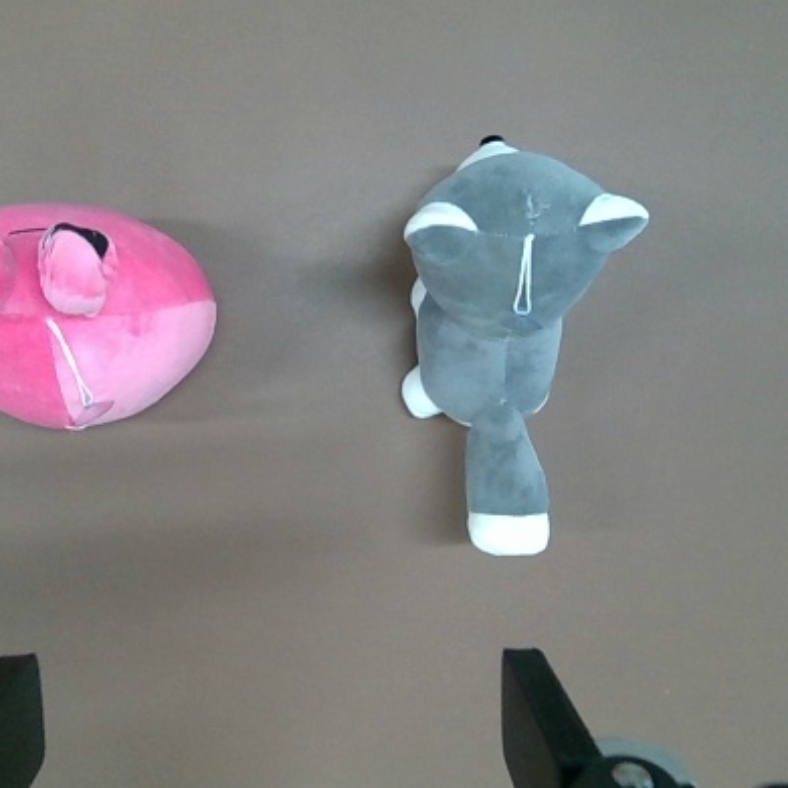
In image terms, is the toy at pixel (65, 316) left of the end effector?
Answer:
yes
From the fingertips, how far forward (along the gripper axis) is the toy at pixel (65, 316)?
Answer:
293 millimeters
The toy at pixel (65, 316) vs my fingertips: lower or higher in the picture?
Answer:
higher
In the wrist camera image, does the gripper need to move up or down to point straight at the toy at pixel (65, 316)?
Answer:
up
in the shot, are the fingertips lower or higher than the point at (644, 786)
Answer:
higher
